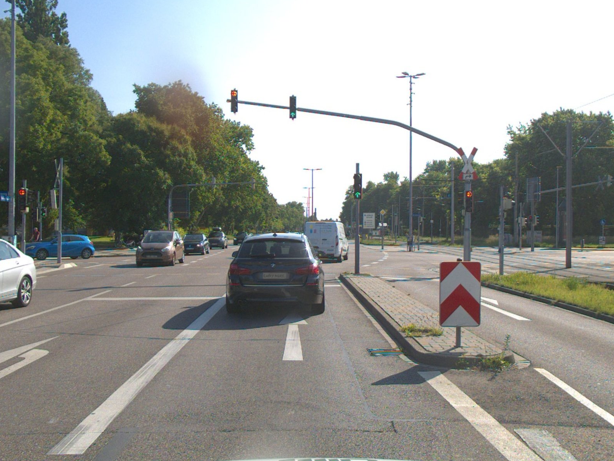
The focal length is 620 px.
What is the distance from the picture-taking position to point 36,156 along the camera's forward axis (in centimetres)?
5032

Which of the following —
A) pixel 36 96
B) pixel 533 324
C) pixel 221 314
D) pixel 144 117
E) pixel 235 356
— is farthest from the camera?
pixel 144 117

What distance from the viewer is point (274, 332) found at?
31.1 ft

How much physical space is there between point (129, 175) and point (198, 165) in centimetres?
1185

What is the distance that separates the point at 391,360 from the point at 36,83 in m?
43.8

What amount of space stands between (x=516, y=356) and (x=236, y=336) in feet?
13.0

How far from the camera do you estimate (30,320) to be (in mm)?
11022

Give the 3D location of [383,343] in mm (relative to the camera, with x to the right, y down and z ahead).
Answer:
(1033, 1458, 8509)

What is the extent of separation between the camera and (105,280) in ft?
66.2

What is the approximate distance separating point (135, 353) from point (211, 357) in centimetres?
104

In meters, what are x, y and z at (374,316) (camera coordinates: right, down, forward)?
(1.21, 1.47, 11.23)

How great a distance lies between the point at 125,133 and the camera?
5536 centimetres

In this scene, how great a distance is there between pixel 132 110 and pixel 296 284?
59.1 m

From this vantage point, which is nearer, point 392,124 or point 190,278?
point 190,278

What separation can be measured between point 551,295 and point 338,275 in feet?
27.3

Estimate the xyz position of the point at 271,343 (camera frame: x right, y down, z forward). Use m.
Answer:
(-0.48, 1.46, 8.52)

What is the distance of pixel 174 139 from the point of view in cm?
5708

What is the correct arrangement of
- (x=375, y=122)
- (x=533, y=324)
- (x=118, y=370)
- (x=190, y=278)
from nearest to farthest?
(x=118, y=370) < (x=533, y=324) < (x=190, y=278) < (x=375, y=122)

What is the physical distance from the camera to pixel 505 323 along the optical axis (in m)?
10.5

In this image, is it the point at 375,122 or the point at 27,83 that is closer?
the point at 375,122

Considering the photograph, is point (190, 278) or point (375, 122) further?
point (375, 122)

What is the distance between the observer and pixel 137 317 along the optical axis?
36.9ft

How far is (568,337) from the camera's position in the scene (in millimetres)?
9286
